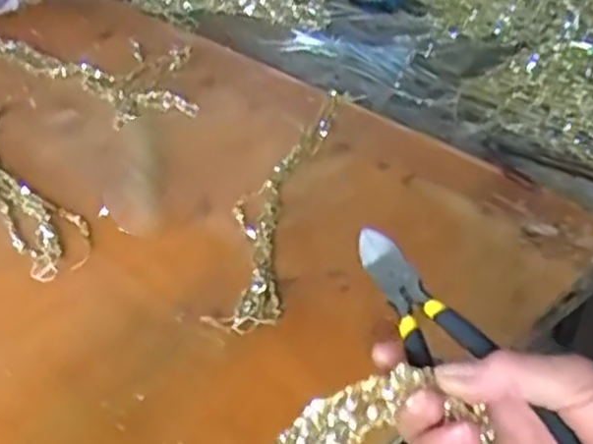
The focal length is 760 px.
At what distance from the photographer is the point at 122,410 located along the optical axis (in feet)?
1.64

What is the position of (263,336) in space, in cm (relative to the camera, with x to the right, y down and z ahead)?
(-2.5, 8.4, 55.9)

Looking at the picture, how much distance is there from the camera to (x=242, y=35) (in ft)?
3.38

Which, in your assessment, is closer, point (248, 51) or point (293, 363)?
point (293, 363)

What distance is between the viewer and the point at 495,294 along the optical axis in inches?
24.76

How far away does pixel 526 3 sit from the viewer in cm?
97.9

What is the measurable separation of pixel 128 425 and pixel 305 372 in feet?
0.42

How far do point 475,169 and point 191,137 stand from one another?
288 millimetres

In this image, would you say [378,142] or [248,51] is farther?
[248,51]

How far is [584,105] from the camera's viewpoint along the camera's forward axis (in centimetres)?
80.1

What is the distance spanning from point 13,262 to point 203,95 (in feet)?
1.07

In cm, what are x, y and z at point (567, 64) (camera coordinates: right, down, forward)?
(29.6, -17.2, 83.8)

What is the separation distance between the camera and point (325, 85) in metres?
0.90

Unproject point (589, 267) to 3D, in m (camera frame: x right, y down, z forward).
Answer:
(0.246, 0.038, 0.645)

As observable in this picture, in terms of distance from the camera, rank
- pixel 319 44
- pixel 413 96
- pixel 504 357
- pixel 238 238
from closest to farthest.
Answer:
pixel 504 357, pixel 238 238, pixel 413 96, pixel 319 44

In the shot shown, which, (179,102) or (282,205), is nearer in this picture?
(282,205)

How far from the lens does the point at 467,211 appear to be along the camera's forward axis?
698 mm

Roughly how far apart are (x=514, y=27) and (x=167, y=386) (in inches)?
28.21

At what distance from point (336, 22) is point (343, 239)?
0.51m

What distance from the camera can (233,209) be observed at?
0.69 meters

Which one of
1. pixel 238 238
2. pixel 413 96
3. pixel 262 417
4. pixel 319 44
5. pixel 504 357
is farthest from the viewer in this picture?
pixel 319 44

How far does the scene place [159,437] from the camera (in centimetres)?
48.2

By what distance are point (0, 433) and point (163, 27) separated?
682 millimetres
